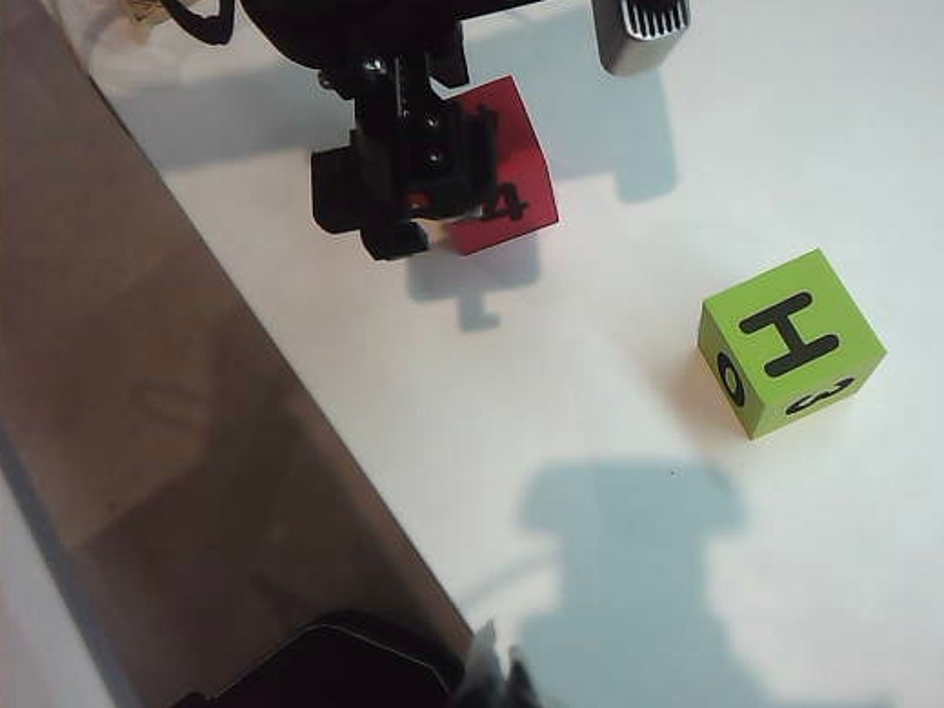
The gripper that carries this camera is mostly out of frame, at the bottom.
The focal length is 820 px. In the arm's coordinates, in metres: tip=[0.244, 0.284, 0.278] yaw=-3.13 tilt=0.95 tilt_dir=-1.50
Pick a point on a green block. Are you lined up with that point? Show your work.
Green block: pixel (790, 346)
Where the gripper would land if it went straight down: (611, 700)
Offset right in the picture ≈ 0.070 m
Offset up in the picture ≈ 0.126 m
Picture right, in the arm's axes = (cos(yaw), sin(yaw)) = (cos(-3.13), sin(-3.13)) = (-1.000, -0.012)
Picture up, in the arm's axes = (-sin(yaw), cos(yaw)) = (0.012, -1.000)
Move = offset right * picture right + offset up * picture up = 0.070 * (-1.000, -0.012) + 0.126 * (0.012, -1.000) = (-0.068, -0.127) m
Target = tip + move = (0.244, 0.284) + (-0.068, -0.127) = (0.176, 0.157) m
Distance to move = sqrt((-0.068)^2 + (-0.127)^2) = 0.144 m
Lined up (within 0.02 m)? 0.144 >= 0.02, so no
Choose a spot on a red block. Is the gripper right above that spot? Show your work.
Red block: pixel (522, 168)
Where the gripper would land if it went straight down: (611, 700)
Offset right in the picture ≈ -0.037 m
Offset up in the picture ≈ 0.211 m
Picture right, in the arm's axes = (cos(yaw), sin(yaw)) = (cos(-3.13), sin(-3.13)) = (-1.000, -0.012)
Picture up, in the arm's axes = (-sin(yaw), cos(yaw)) = (0.012, -1.000)
Move = offset right * picture right + offset up * picture up = -0.037 * (-1.000, -0.012) + 0.211 * (0.012, -1.000) = (0.040, -0.211) m
Target = tip + move = (0.244, 0.284) + (0.040, -0.211) = (0.284, 0.073) m
Distance to move = sqrt(0.040^2 + (-0.211)^2) = 0.215 m
Lined up (within 0.02 m)? 0.215 >= 0.02, so no
